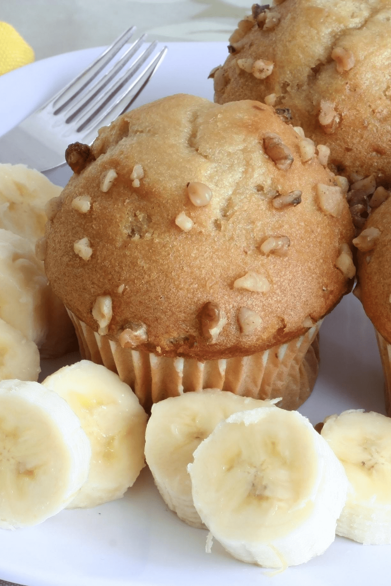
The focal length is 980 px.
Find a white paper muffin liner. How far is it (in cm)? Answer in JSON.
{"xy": [221, 374], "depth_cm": 21.4}
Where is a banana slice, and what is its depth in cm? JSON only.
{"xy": [269, 487], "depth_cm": 18.1}
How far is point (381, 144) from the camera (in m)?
0.22
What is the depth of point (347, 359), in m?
0.24
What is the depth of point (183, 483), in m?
0.19
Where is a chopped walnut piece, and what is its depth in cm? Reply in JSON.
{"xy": [103, 313], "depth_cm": 20.2}
